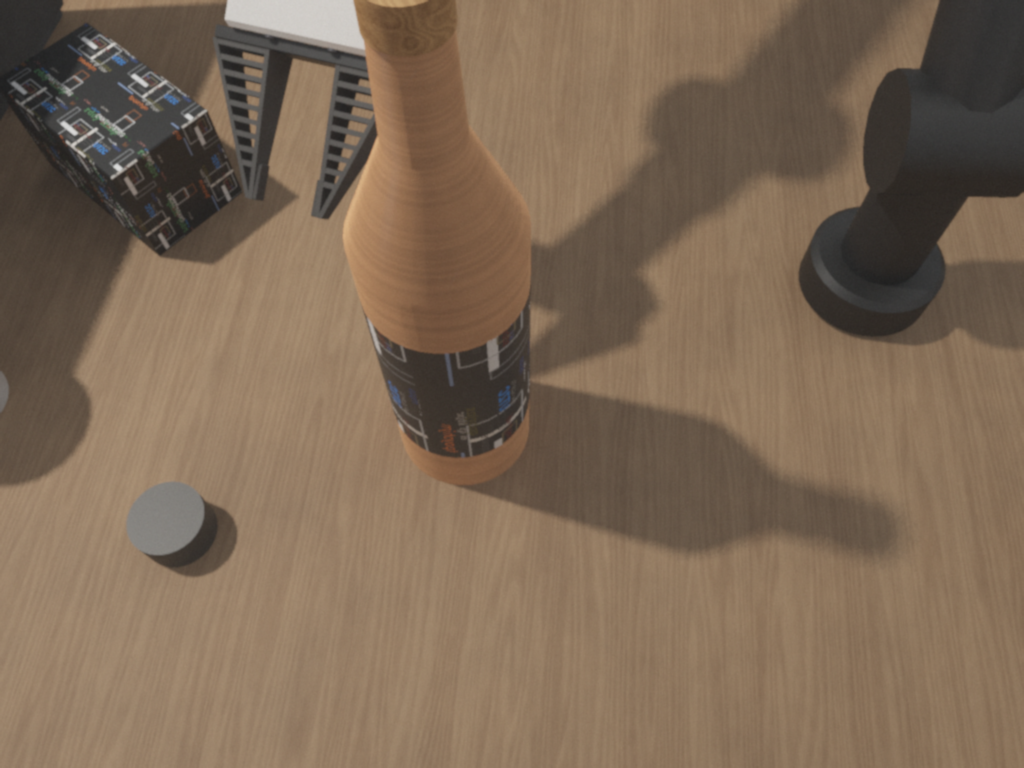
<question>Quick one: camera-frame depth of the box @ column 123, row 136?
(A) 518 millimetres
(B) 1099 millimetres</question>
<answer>(A)</answer>
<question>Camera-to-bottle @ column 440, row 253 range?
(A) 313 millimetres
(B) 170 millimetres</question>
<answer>(A)</answer>
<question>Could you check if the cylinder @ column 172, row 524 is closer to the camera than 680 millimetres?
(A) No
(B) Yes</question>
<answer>(B)</answer>
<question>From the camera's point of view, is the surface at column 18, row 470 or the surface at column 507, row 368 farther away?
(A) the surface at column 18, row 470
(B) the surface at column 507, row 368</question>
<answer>(A)</answer>
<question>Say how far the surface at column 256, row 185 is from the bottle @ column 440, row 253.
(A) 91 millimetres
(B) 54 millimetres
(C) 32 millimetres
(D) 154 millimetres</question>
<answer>(D)</answer>
